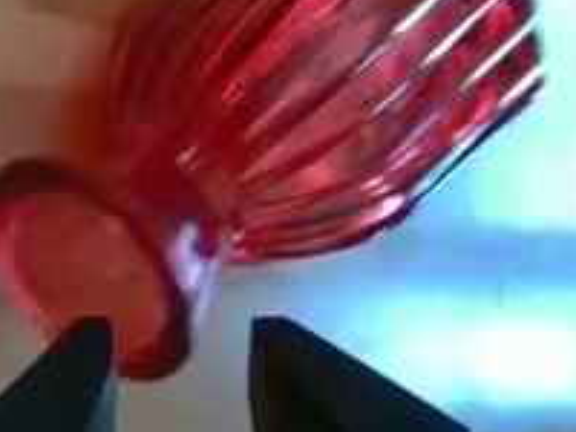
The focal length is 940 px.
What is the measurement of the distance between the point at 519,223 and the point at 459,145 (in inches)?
7.85

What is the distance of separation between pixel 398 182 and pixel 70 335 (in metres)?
0.085

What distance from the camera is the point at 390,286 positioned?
272 millimetres

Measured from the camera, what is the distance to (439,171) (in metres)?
0.178

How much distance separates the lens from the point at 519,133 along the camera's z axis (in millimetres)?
366

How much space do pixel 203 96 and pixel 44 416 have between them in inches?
3.28

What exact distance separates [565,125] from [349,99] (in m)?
0.281

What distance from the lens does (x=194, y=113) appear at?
0.490 feet

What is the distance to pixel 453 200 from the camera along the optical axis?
31.1cm

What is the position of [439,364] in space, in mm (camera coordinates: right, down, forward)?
(45, 46, 309)

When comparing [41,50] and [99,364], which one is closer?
[99,364]

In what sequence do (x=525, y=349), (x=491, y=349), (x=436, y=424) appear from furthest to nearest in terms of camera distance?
(x=525, y=349) → (x=491, y=349) → (x=436, y=424)

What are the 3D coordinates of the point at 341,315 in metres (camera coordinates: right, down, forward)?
(0.012, 0.025, 0.246)

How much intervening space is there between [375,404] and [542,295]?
332mm

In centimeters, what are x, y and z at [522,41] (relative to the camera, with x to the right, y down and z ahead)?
(4.3, -3.3, 18.9)

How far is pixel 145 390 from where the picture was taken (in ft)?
0.572

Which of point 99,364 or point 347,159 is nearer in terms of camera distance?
point 99,364

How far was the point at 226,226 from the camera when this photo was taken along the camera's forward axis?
5.68 inches

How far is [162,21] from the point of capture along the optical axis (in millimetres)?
160

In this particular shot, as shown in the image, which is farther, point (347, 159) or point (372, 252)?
point (372, 252)

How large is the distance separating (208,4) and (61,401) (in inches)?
3.77

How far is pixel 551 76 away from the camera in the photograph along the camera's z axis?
39.4 cm

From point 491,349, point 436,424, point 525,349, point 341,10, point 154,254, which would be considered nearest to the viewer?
point 436,424
